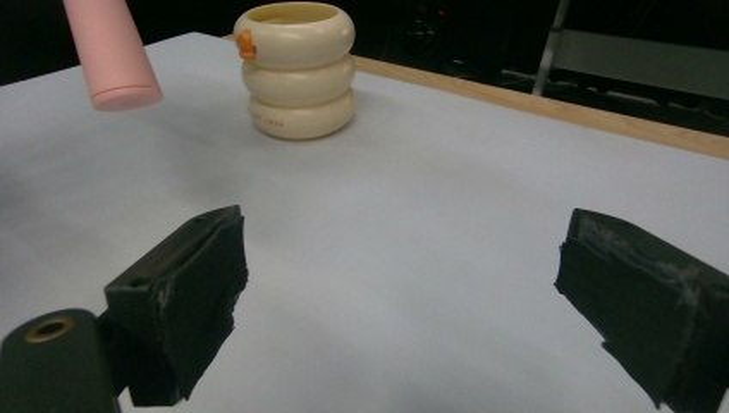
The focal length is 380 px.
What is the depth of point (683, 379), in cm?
6.2
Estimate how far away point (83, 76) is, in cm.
47.0
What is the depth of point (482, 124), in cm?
36.8
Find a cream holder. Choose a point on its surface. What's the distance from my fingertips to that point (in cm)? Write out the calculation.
Where the fingertips would meet: at (393, 227), depth ≈ 11.2 cm
Cream holder: at (294, 36), depth ≈ 28.4 cm
Forward = object depth − fingertip depth = 28.4 − 11.2 = 17.2 cm
Right of the fingertips ≈ -6.1 cm
Down from the fingertips ≈ -13.5 cm
Straight-line distance = √(forward² + right² + down²) = √(17.2² + (-6.1)² + (-13.5)²) = 22.7 cm
